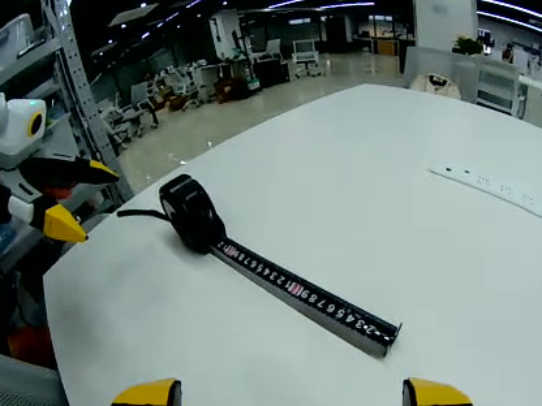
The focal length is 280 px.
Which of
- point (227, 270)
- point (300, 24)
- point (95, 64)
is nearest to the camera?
point (227, 270)

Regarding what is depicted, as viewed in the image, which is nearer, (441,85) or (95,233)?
(95,233)

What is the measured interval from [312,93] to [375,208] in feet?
13.207

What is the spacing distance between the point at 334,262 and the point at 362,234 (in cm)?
5.4

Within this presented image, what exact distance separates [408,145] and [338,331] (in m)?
0.416

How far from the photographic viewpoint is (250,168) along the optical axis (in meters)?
0.500

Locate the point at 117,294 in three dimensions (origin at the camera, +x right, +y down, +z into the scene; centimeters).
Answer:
(-20.3, 10.9, 30.6)

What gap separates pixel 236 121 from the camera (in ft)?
11.135

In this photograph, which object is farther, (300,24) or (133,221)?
(300,24)

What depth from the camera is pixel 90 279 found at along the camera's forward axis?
34.5 cm

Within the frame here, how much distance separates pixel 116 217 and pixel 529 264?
2.158ft

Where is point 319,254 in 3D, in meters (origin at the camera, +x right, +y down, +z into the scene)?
(0.053, 0.056, 0.294)

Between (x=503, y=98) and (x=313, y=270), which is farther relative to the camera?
(x=503, y=98)

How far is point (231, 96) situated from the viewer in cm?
438.1

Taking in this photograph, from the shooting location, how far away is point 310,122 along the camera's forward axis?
654mm

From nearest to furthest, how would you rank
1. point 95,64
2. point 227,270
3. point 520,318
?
point 520,318
point 227,270
point 95,64

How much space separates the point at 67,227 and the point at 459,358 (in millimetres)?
368

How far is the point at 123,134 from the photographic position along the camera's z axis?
4.004 meters

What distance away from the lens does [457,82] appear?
118.1 centimetres

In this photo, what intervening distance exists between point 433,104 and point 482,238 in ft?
2.028

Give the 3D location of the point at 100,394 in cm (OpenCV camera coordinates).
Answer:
(-18.4, 18.3, 19.2)

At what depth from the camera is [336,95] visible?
86.3 centimetres

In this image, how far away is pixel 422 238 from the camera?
0.925 feet
